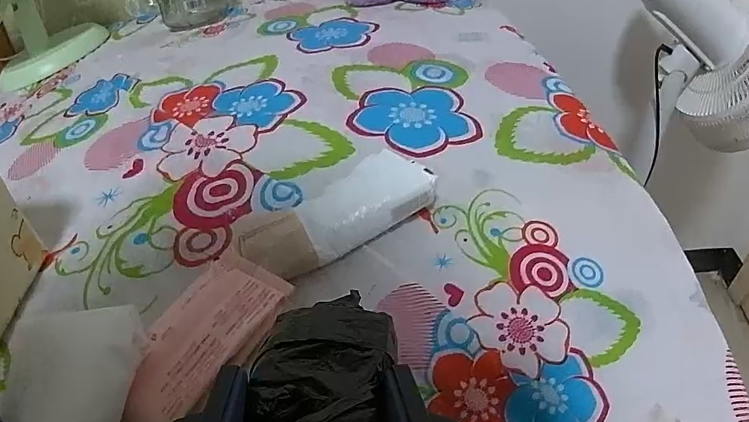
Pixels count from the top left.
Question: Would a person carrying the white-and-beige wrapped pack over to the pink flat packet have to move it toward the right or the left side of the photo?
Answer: left

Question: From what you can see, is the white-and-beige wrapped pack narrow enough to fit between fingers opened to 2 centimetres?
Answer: no

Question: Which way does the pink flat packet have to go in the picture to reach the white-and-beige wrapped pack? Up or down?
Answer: up

